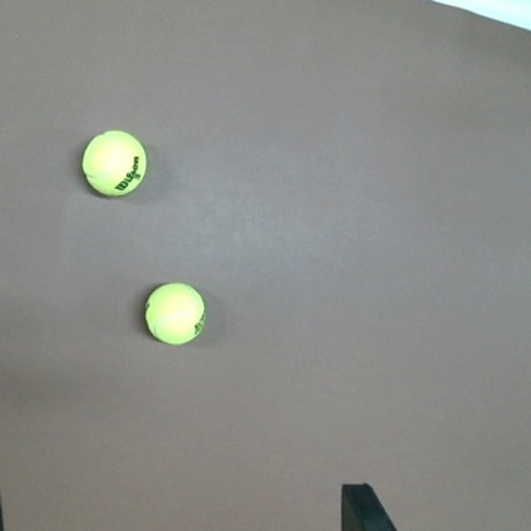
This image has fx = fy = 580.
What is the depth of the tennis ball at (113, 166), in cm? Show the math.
Actual size: about 6.6 cm
Edges: (113, 131), (113, 195)
Apparent size = 195 - 131 = 64 px
Distance = focal length * actual size / apparent size = 580 * 6.6 / 64 = 59.8 cm
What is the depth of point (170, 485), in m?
0.694
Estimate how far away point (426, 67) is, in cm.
70.8
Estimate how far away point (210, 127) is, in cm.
67.1
